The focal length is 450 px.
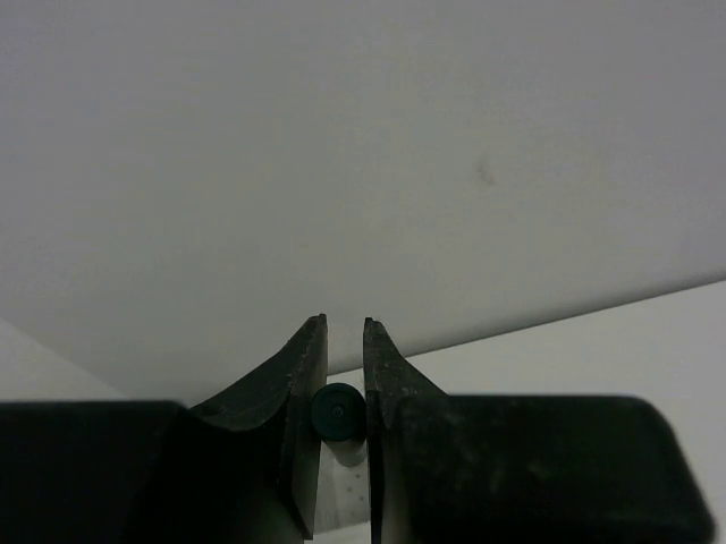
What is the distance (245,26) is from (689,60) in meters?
0.247

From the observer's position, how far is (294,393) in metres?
0.084

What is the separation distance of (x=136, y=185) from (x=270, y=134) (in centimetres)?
9.0

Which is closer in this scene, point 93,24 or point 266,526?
point 266,526

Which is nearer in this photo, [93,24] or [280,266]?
[93,24]

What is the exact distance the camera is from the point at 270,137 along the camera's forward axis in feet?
0.841

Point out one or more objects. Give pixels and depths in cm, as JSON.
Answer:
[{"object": "black makeup stick", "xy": [337, 410], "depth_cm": 11.0}]

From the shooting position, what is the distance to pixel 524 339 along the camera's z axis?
1.386 ft

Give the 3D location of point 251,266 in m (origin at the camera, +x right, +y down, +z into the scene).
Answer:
(-0.087, -0.004, 0.332)

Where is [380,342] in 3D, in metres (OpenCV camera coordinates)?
(0.004, 0.019, 0.118)

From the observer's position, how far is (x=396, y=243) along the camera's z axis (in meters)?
0.332

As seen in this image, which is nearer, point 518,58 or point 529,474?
point 529,474

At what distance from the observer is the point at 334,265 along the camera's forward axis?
0.342 m

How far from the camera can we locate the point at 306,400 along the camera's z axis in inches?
3.74

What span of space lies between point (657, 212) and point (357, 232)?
0.769 feet

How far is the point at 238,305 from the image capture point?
36.2 cm

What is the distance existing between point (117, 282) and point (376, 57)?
0.801ft

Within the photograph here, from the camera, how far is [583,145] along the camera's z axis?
288 mm
